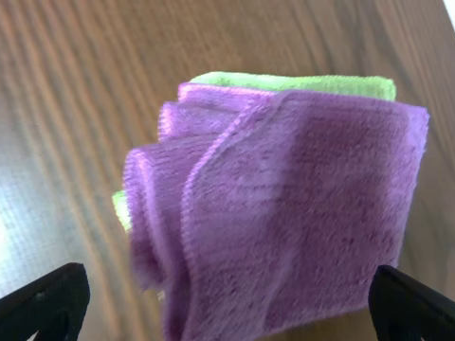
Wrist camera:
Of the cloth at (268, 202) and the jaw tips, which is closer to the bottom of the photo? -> the jaw tips
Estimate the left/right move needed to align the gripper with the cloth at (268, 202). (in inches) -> right: 0.8 inches
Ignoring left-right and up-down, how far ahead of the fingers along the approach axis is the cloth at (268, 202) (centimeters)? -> 4.8 centimeters
